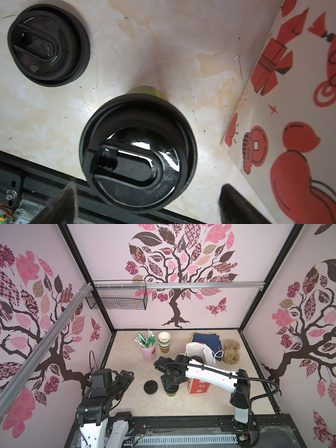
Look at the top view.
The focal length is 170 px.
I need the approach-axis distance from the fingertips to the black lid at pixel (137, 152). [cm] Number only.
2.5

